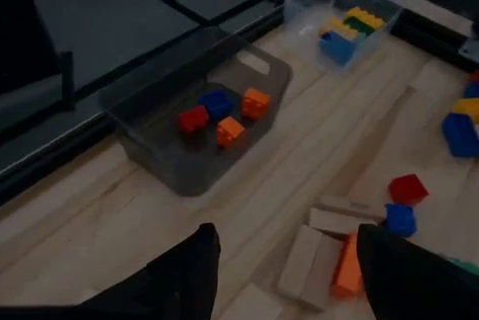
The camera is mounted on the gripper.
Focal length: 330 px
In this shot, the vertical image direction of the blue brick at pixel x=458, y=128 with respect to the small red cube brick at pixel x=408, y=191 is up.
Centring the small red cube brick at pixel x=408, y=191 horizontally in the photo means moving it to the left.
